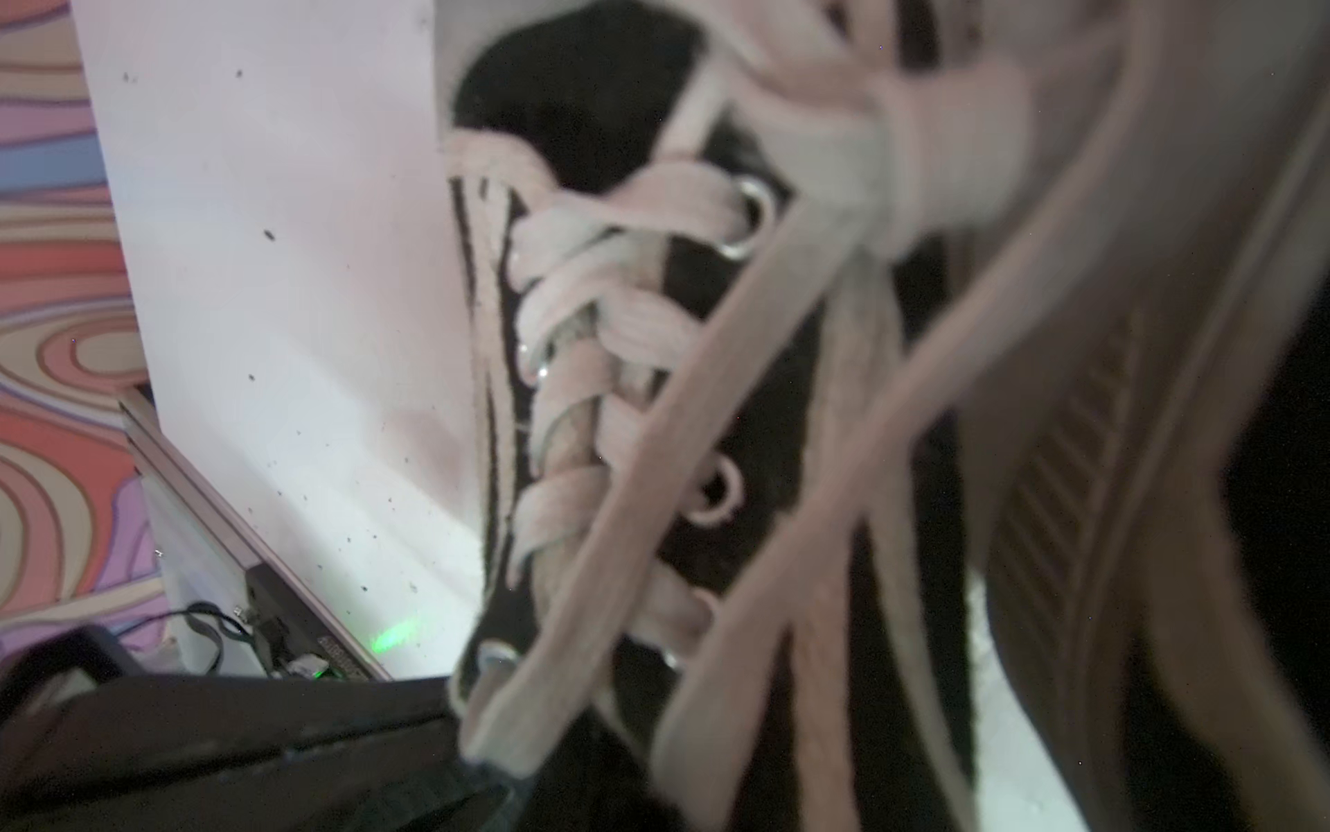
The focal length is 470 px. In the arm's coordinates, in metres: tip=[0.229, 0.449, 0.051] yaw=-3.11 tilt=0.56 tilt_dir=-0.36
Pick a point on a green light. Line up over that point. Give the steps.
Green light: at (399, 631)
Spot straight below the gripper: (719, 580)
Error right in the image ≈ -0.169 m
Error up in the image ≈ -0.085 m
Image right, in the arm's axes = (cos(yaw), sin(yaw)) = (cos(-3.11), sin(-3.11)) = (-1.000, -0.032)
Image up, in the arm's axes = (-sin(yaw), cos(yaw)) = (0.032, -1.000)
Move = error right × image right + error up × image up = -0.169 × (-1.000, -0.032) + (-0.085) × (0.032, -1.000) = (0.166, 0.090) m
New position = tip + move = (0.229, 0.449) + (0.166, 0.090) = (0.395, 0.539) m
Distance to move = √(0.166² + 0.090²) = 0.189 m
Lined up before the move (within 0.02 m)? 0.189 ≥ 0.02, so no
